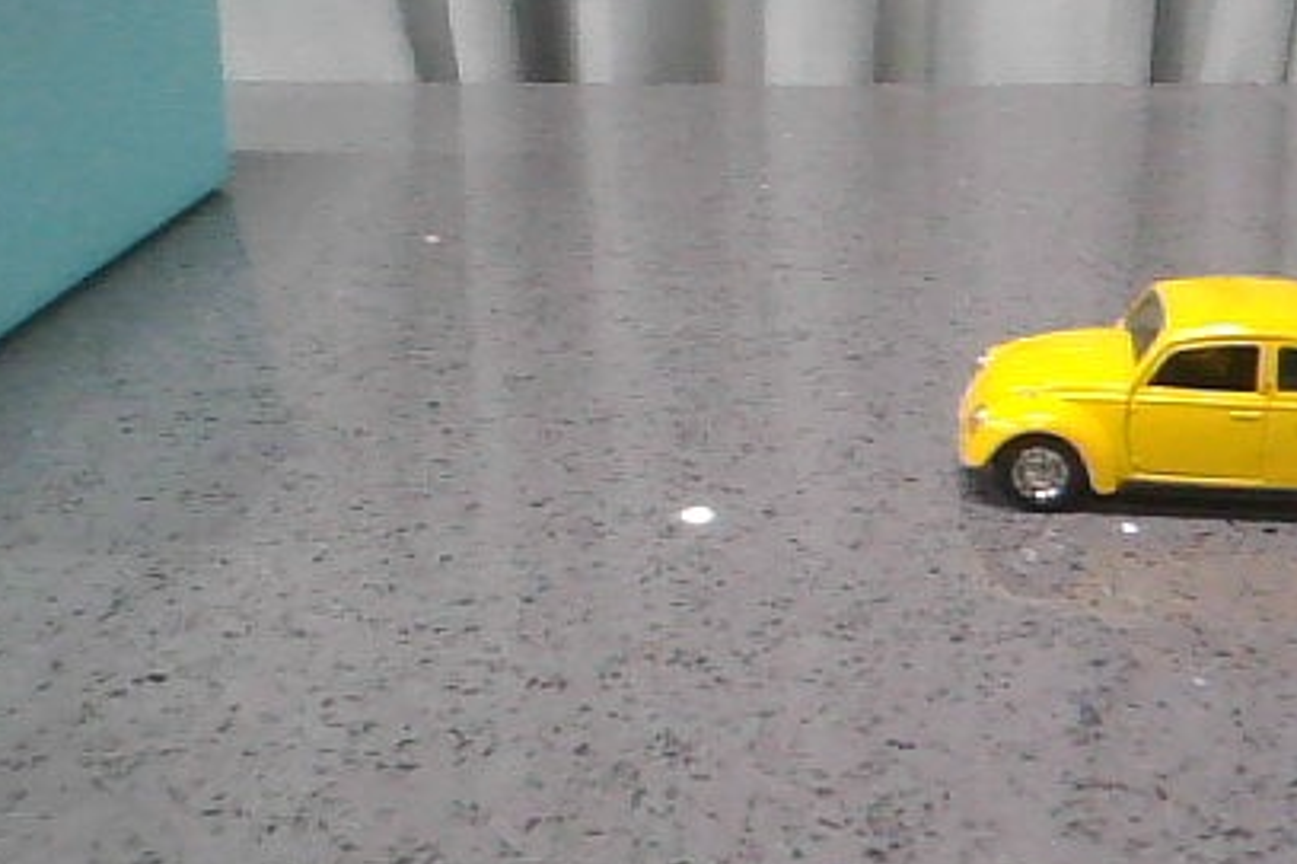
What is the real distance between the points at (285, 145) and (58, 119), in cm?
35.0
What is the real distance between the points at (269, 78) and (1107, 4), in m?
0.400
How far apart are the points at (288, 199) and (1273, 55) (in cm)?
48.2
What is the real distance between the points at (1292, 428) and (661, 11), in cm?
55.0
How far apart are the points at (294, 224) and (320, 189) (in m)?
0.023
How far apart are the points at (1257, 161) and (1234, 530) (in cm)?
49.7
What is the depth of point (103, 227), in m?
0.455
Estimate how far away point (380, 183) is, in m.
0.765
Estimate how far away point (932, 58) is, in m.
0.817
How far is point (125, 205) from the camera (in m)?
0.466
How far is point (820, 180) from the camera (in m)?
0.769
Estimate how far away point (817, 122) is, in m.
0.757
